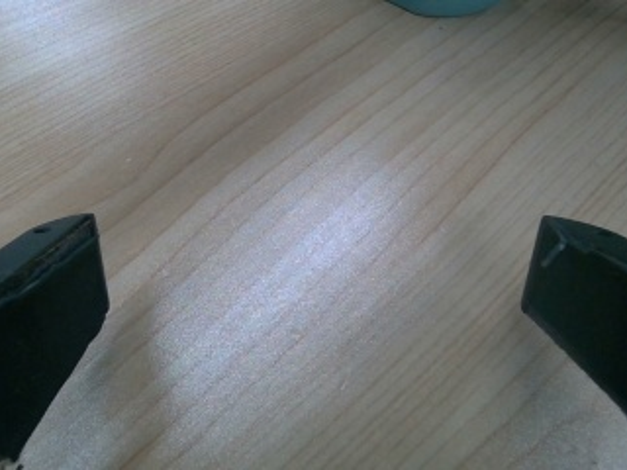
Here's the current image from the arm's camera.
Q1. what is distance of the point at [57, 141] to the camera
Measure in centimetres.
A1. 12.6 cm

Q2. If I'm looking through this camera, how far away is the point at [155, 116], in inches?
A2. 5.2 in

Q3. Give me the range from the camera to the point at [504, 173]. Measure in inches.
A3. 5.2 in

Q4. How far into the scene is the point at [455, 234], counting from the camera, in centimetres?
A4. 12.0 cm

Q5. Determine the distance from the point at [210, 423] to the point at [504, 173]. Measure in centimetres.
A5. 10.7 cm

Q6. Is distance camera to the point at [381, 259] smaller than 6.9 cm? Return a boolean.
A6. false

